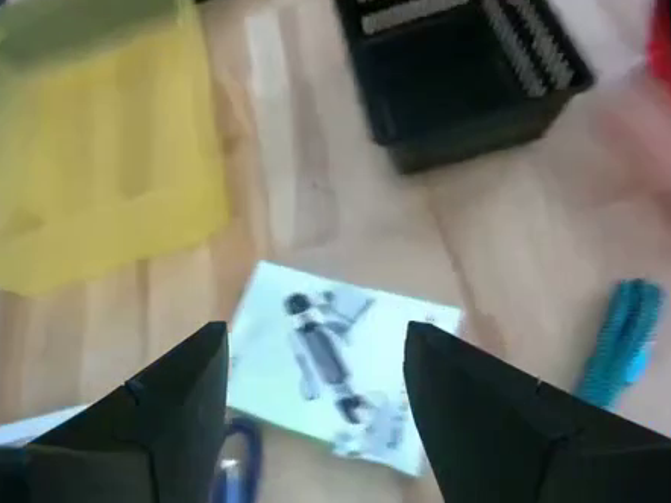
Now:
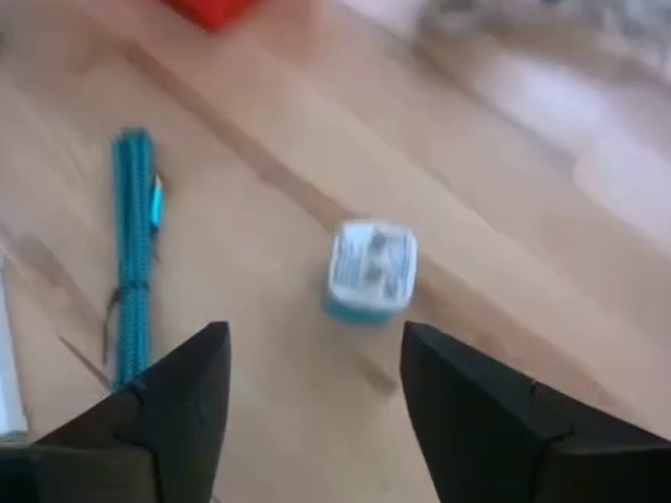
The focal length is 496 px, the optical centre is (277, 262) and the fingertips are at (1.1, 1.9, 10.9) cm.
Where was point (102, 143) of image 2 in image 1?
[598, 269]
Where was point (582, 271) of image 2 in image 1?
out of view
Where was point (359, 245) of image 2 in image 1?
out of view
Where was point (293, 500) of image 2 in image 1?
out of view
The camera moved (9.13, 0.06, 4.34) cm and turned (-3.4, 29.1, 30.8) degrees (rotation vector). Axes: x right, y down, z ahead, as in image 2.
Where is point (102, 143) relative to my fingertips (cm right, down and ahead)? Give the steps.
Match in image 1: (598, 269)
Lens distortion: small
Without the rotation = (598, 269) rotated by (3.4, -29.1, -30.8) degrees = (280, 161)
Parallax in x = 280 - 102 = 178 px
Pixels from centre = 280 - 277 = 3 px
Depth = (focal length · move right - pixels from centre · move ahead) / parallax = (496 · 9.13 - 3 · 4.34) / 178 = (4528.48 - 13.02) / 178 = 4515.46 / 178 = 25.4 cm
Right of the camera = (x - centre x) · depth / focal length = (102 - 277) · 25.4 / 496 = -9.0 cm
Down from the camera = (y - centre y) · depth / focal length = (143 - 262) · 25.4 / 496 = -6.1 cm
Offset = (right, down, depth) - fingertips = (-9.0, -6.1, 25.4) - (1.1, 1.9, 10.9) = (-10.1, -8.0, 14.5) cm
Would closing now pinch that exact spot? no
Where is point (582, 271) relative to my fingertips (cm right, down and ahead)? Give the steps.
Match in image 1: out of view, so can't triangulate
Depth by eye ≈ 24.8 cm
Right of the camera ≈ 15.4 cm
Down from the camera ≈ 0.4 cm
Offset = (right, down, depth) - fingertips = (15.4, 0.4, 24.8) - (1.1, 1.9, 10.9) = (14.3, -1.5, 13.9) cm
Would closing now pinch that exact spot? no
